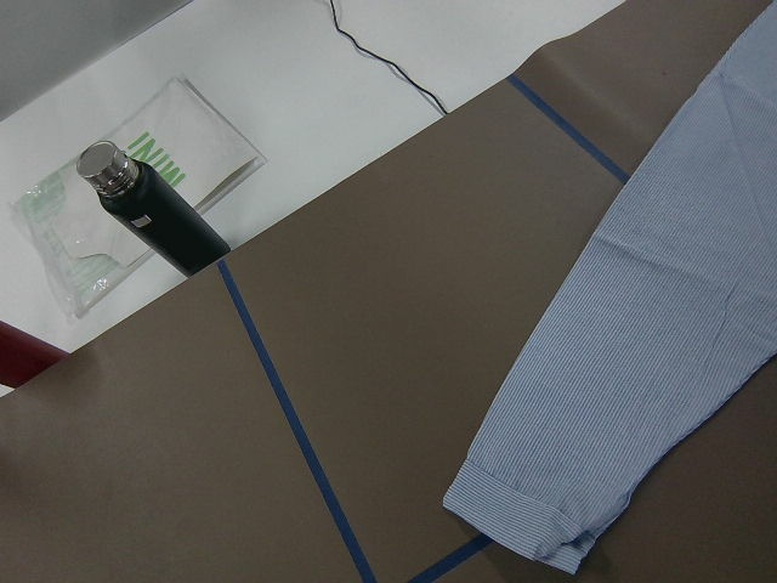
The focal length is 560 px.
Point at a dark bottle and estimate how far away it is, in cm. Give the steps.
Pixel: (136, 194)
Edge pixels: (129, 228), (170, 187)
Apparent size = √((170 - 129)² + (228 - 187)²) = 58 px
Actual size ≈ 6.8 cm
Depth = focal length × actual size / apparent size = 560 × 6.8 / 58 = 65.7 cm
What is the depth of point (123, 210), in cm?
64.1
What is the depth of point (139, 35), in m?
1.09
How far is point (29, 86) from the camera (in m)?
1.07
